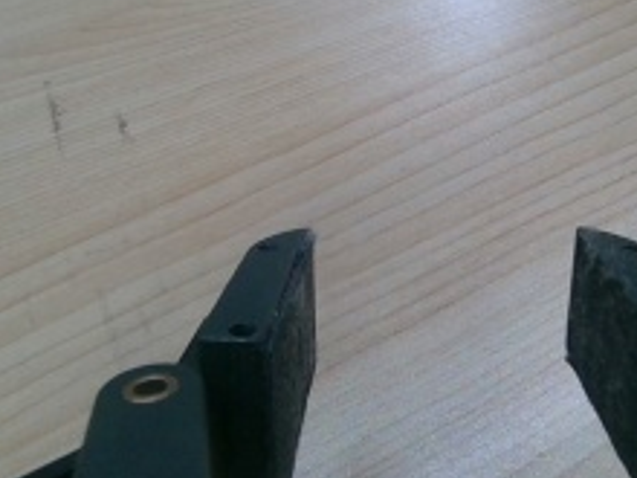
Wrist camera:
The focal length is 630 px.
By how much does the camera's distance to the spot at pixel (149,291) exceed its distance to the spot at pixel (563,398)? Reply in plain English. The extra depth of the spot at pixel (149,291) over the spot at pixel (563,398) is 3.5 centimetres.
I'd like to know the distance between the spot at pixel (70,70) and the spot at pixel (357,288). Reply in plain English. distance from the spot at pixel (70,70) to the spot at pixel (357,288) is roughly 14.5 centimetres
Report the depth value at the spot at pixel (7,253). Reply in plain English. The distance from the camera to the spot at pixel (7,253) is 19.3 centimetres.
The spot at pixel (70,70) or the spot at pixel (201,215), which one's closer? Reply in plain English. Of the spot at pixel (201,215) and the spot at pixel (70,70), the lower depth value goes to the spot at pixel (201,215).
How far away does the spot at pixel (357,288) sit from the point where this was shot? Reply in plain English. Looking through the camera, the spot at pixel (357,288) is about 16.9 centimetres away.
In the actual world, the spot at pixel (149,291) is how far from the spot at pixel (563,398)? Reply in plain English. The straight-line distance between the spot at pixel (149,291) and the spot at pixel (563,398) is 11.2 centimetres.
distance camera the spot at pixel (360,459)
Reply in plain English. From where the picture was taken, the spot at pixel (360,459) is about 14.3 centimetres away.
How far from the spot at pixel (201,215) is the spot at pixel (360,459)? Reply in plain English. From the spot at pixel (360,459) to the spot at pixel (201,215) it is 8.7 centimetres.
